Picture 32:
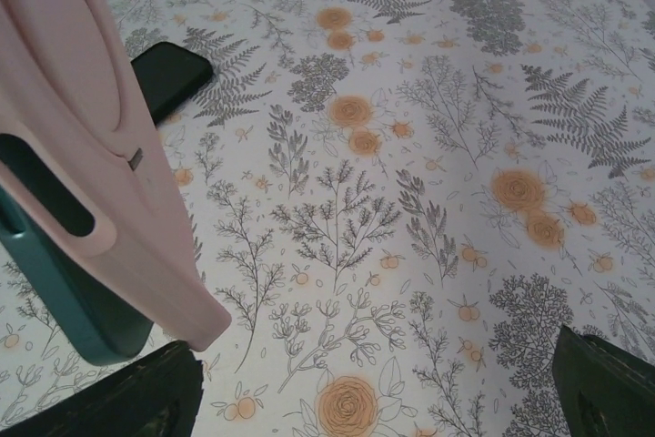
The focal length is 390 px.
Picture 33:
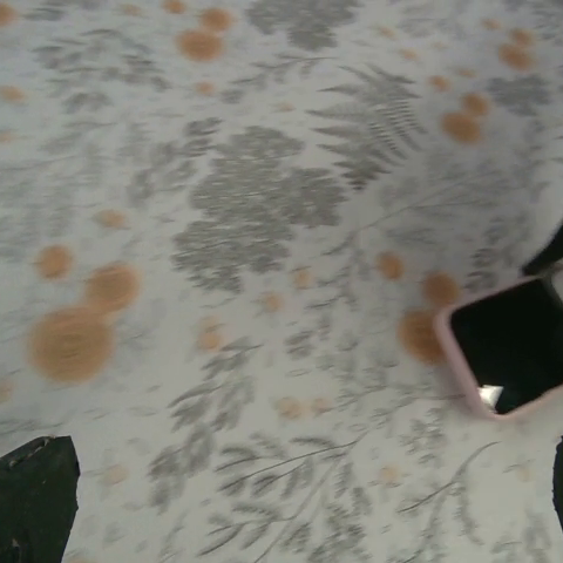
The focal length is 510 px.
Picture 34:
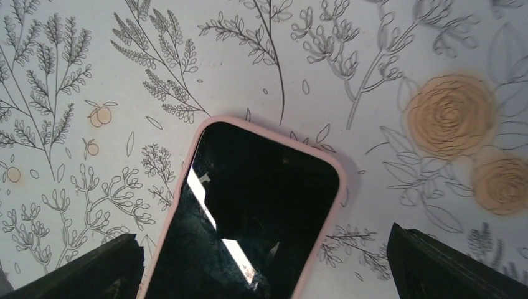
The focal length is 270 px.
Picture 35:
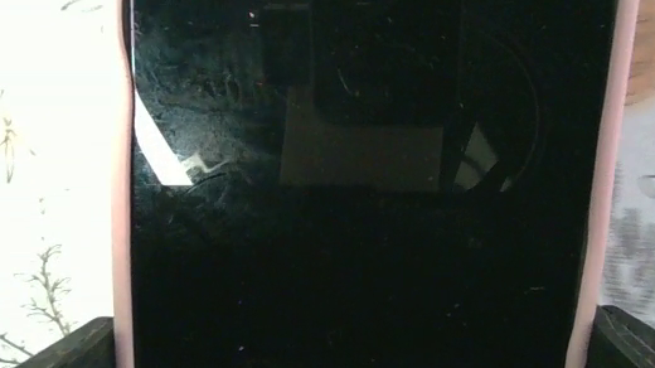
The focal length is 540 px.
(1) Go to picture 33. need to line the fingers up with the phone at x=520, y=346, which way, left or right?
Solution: Right
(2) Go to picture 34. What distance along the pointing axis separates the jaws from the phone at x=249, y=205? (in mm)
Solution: 31mm
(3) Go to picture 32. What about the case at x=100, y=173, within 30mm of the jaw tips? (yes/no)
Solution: No
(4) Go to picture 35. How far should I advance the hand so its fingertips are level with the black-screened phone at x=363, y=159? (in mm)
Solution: 9mm
